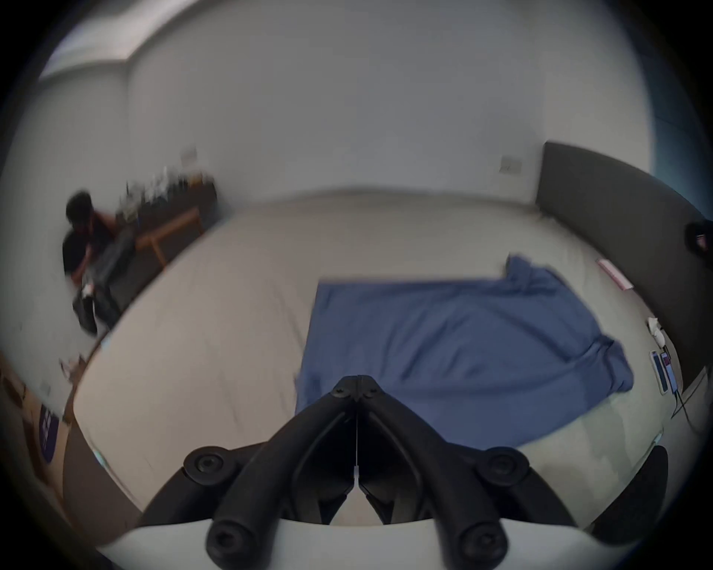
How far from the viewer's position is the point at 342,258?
0.575 meters

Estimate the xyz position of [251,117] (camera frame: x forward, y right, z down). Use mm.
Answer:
(898, -632, -1015)

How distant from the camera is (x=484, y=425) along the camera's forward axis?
0.213 m

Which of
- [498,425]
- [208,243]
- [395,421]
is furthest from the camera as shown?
[208,243]

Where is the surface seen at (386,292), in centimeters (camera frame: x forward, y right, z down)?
(45.1, 6.5, 1.4)

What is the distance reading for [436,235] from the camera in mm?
668

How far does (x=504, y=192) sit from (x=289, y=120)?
55.79 inches

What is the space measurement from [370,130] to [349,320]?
1.099m

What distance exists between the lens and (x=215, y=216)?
1.310m

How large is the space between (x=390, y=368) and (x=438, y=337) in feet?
0.343

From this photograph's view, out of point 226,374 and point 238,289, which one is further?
point 238,289

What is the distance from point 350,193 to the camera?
1176 mm

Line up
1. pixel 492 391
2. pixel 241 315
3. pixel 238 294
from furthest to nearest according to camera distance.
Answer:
pixel 238 294 > pixel 241 315 > pixel 492 391

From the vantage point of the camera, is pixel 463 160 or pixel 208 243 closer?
pixel 208 243

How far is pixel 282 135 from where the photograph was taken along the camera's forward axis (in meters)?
0.985

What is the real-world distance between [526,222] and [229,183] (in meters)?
1.807

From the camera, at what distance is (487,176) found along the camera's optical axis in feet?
3.437

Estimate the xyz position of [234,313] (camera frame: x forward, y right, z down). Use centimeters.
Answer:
(41.9, -27.3, 6.1)

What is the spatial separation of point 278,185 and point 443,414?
139.3 centimetres

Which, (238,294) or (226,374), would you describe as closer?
(226,374)

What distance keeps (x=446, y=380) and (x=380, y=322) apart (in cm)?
15.7

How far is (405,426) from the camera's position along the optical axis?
0.064 m

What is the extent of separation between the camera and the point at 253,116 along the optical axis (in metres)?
0.895
